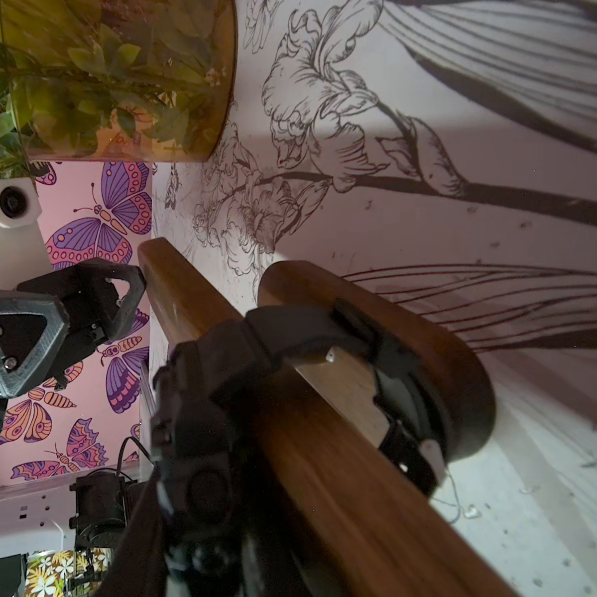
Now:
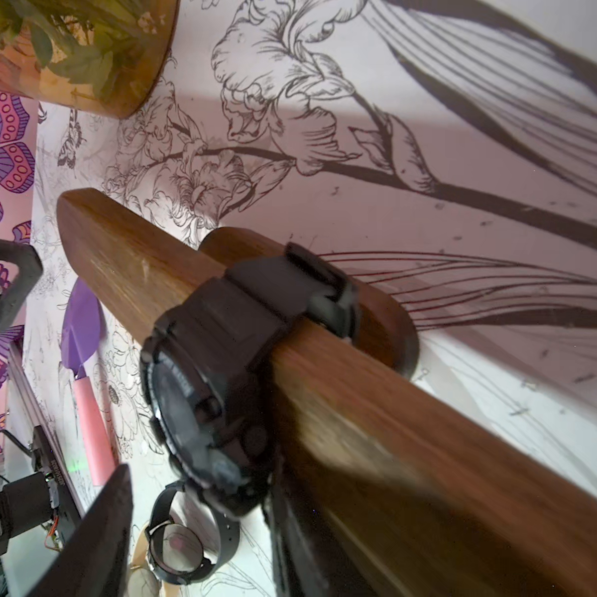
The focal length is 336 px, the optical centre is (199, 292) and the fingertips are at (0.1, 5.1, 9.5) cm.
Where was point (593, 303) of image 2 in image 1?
out of view
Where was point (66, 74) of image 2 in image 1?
[157, 135]
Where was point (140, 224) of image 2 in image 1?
[183, 269]
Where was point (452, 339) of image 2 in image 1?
[500, 365]
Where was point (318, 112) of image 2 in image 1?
[348, 128]
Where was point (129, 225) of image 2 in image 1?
[174, 270]
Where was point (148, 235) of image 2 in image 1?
[183, 280]
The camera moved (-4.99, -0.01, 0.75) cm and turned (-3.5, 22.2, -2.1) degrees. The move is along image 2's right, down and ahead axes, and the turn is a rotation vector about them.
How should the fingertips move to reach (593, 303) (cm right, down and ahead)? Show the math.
In image 1: out of view, so can't triangulate
Depth by eye ~ 10.3 cm
Right of the camera = (x - centre x) * depth / focal length = (593 - 199) * 10.3 / 336 = 12.1 cm
Down from the camera = (y - centre y) * depth / focal length = (303 - 292) * 10.3 / 336 = 0.3 cm
From the fingertips = (right, down, depth) - fingertips = (12.1, 0.3, 10.3) - (0.1, 5.1, 9.5) = (12.0, -4.8, 0.8) cm
Is that point where the fingertips would close? no
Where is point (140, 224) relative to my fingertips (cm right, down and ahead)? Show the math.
In image 1: (183, 269)
Lens distortion: small
Without the rotation = (183, 269) rotated by (3.5, -22.2, 2.1) degrees = (44, 241)
Parallax in x = 44 - 140 = -96 px
Pixels from centre = 44 - 199 = -155 px
Depth = (focal length * move right - pixels from centre * move ahead) / parallax = (336 * (-4.99) - (-155) * 0.75) / (-96) = (-1676.64 - (-116.25)) / (-96) = -1560.39 / (-96) = 16.3 cm
Right of the camera ~ -2.9 cm
Down from the camera ~ -3.0 cm
From the fingertips = (right, down, depth) - fingertips = (-2.9, -3.0, 16.3) - (0.1, 5.1, 9.5) = (-3.0, -8.1, 6.8) cm
Is that point where the fingertips would close? no
